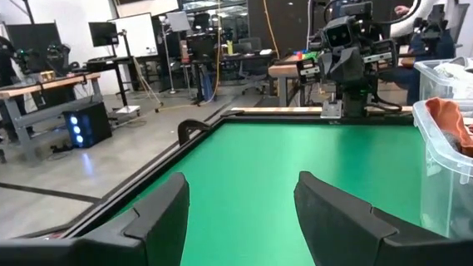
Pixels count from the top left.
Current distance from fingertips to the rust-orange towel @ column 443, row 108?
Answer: around 10.9in
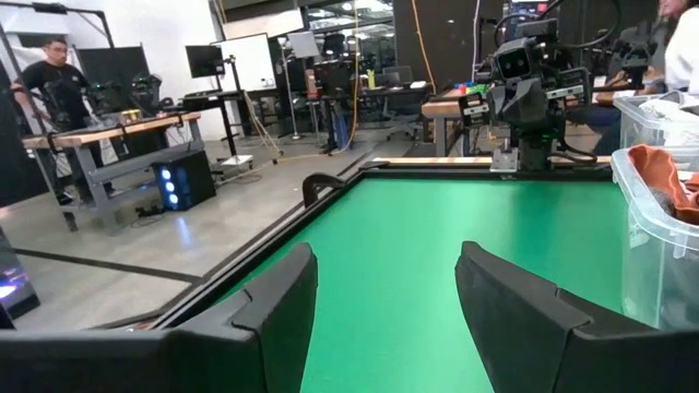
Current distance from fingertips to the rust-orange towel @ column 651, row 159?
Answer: around 10.9in
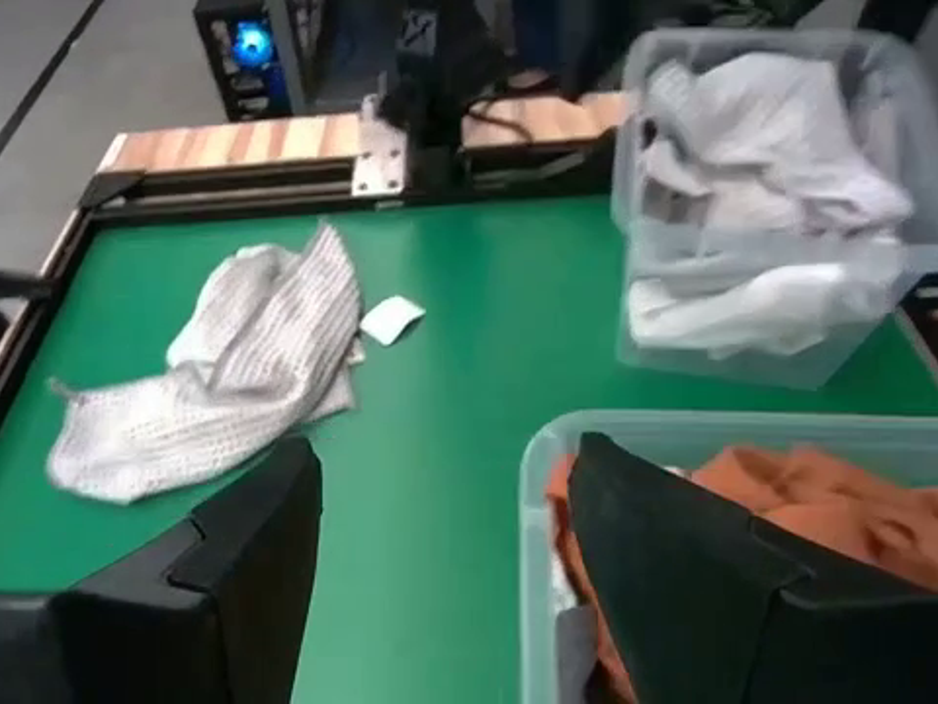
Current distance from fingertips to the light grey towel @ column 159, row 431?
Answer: around 16.2in
